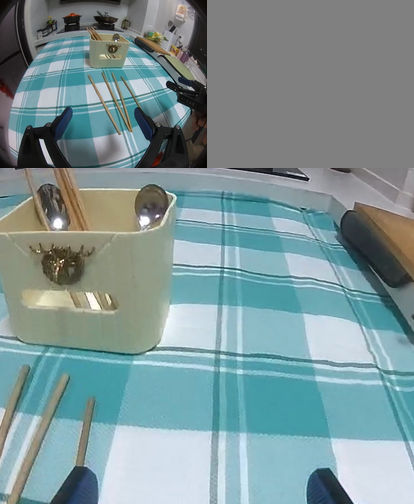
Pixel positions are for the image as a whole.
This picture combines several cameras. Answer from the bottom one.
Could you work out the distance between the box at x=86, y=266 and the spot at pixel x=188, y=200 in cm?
49.7 centimetres
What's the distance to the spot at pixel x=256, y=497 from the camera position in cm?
22.8 centimetres
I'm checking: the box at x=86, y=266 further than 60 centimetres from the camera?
No
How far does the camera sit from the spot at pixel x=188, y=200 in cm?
70.7 centimetres
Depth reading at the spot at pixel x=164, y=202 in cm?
34.0 centimetres
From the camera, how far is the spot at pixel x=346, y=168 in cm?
106.2 centimetres
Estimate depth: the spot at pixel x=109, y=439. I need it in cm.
25.4 centimetres
